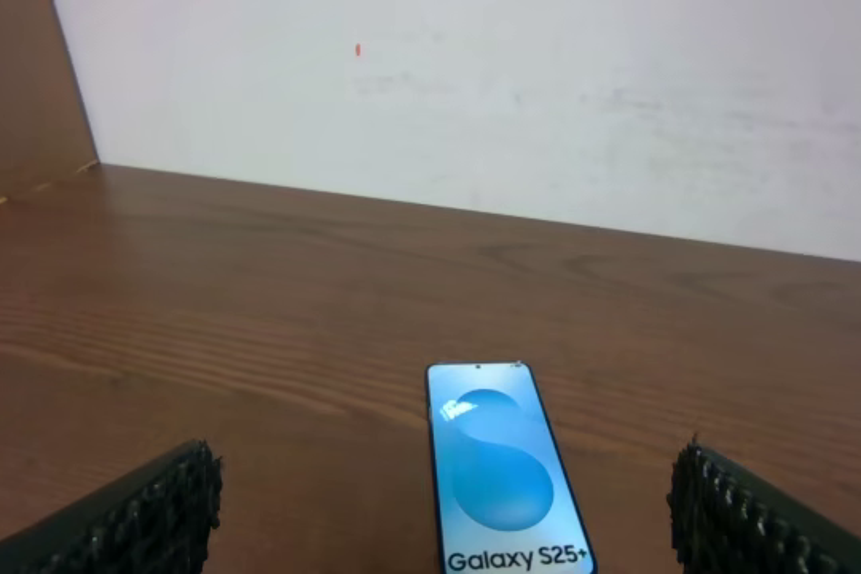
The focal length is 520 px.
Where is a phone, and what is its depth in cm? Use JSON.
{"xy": [507, 515], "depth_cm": 26.6}
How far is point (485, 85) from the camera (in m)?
0.549
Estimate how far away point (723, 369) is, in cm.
39.6
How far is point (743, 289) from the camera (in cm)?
50.6
